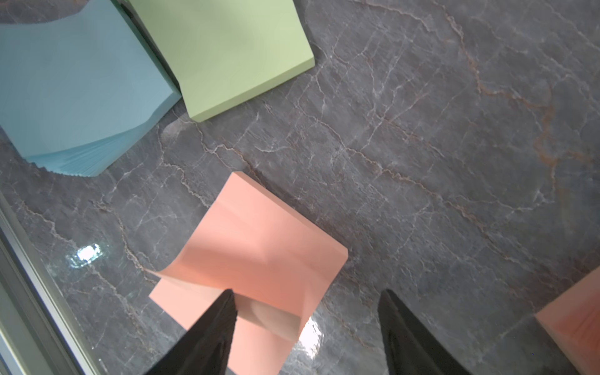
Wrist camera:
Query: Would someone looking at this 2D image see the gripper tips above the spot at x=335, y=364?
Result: Yes.
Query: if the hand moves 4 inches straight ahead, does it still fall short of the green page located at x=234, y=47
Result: No.
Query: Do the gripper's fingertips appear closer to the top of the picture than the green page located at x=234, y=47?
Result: No.
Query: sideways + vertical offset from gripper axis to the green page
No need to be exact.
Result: The offset is 2 inches to the left and 4 inches up.
